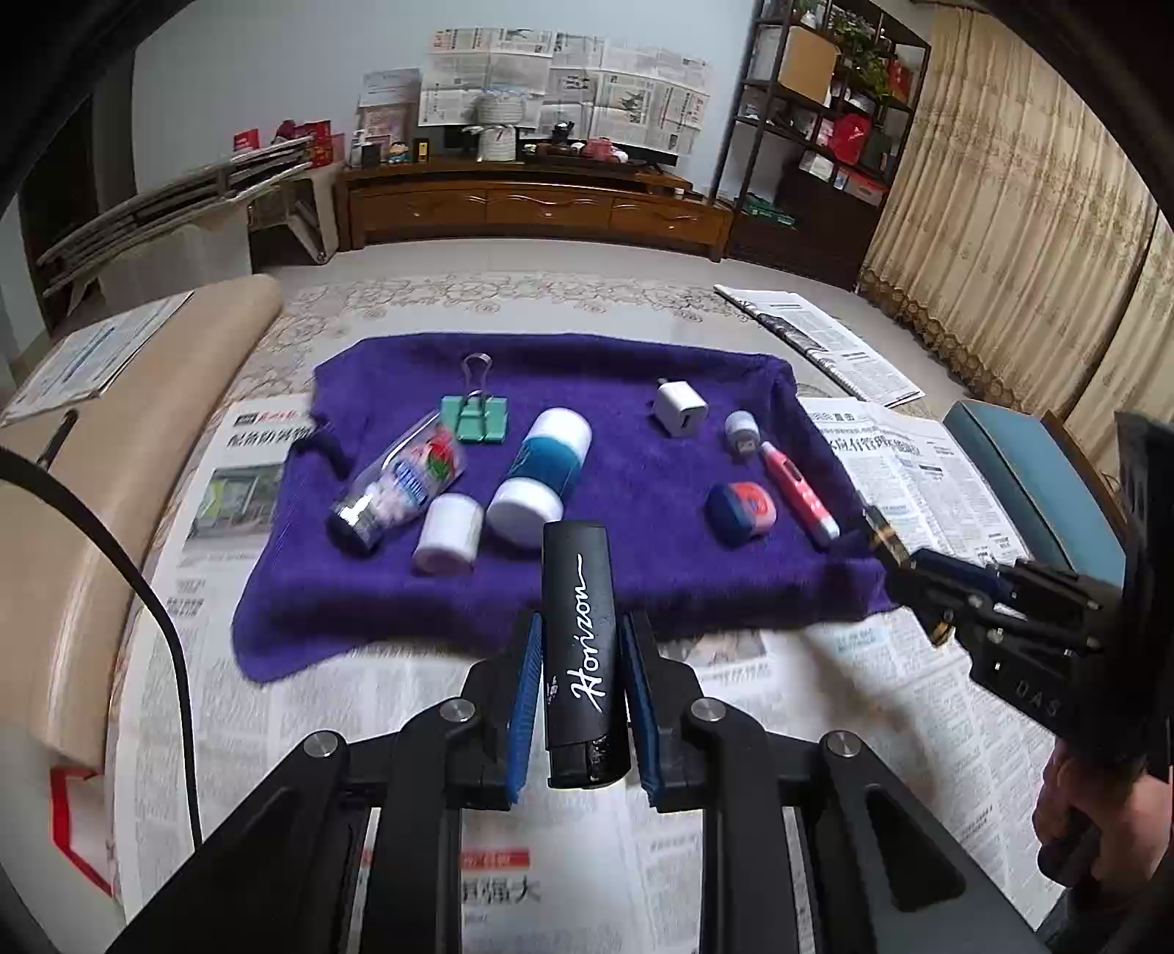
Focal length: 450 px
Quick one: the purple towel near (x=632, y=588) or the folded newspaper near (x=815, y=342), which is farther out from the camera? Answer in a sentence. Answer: Between the folded newspaper near (x=815, y=342) and the purple towel near (x=632, y=588), the greater distance from the camera belongs to the folded newspaper.
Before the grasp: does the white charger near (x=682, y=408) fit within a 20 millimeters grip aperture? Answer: nope
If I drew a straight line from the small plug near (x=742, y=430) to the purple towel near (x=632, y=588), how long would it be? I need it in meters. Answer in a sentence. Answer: The small plug near (x=742, y=430) and the purple towel near (x=632, y=588) are 0.162 meters apart.
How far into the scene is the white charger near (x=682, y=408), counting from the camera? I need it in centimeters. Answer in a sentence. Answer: The white charger near (x=682, y=408) lies at roughly 28.6 centimeters from the camera.
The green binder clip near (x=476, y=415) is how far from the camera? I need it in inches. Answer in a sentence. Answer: Seen from the camera, the green binder clip near (x=476, y=415) lies at a depth of 10.7 inches.
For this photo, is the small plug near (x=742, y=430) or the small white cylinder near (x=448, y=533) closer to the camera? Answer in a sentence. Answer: Of the small plug near (x=742, y=430) and the small white cylinder near (x=448, y=533), the camera is closer to the small white cylinder.
